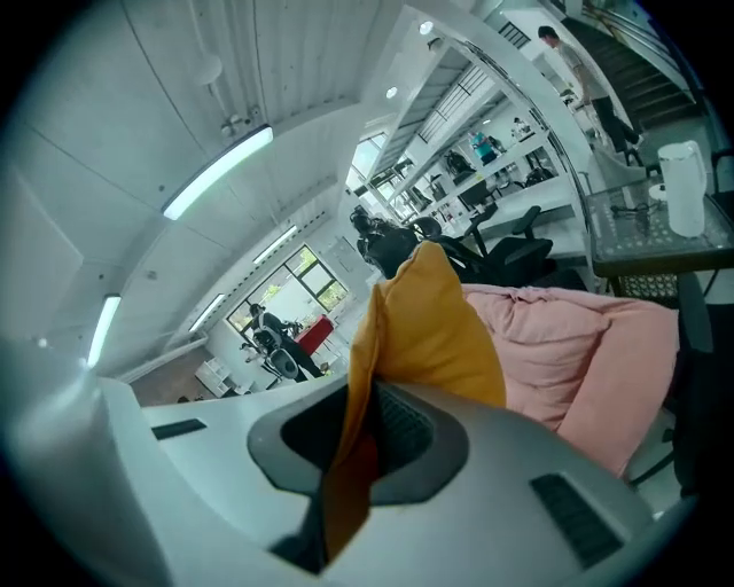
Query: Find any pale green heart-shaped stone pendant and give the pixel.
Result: Pale green heart-shaped stone pendant not found.
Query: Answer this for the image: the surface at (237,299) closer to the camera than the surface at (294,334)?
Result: No.
